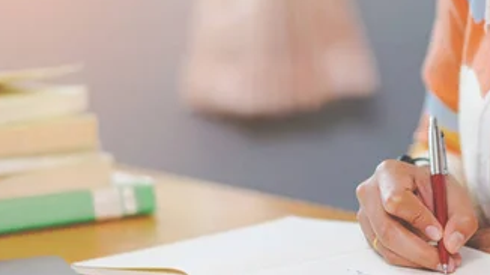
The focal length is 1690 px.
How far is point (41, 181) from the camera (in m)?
1.505
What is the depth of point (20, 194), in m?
1.492
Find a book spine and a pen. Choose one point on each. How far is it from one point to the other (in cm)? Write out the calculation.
Book spine: at (0, 215), depth ~ 147.0 cm
Pen: at (439, 185), depth ~ 128.4 cm
Offset across the image ~ 36.5 cm
Depth offset = 147.0 - 128.4 = 18.6 cm
Straight-line distance = sqrt(offset across the image**2 + depth offset**2) = sqrt(36.5**2 + 18.6**2) = 41.0 cm
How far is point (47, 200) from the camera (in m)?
1.498
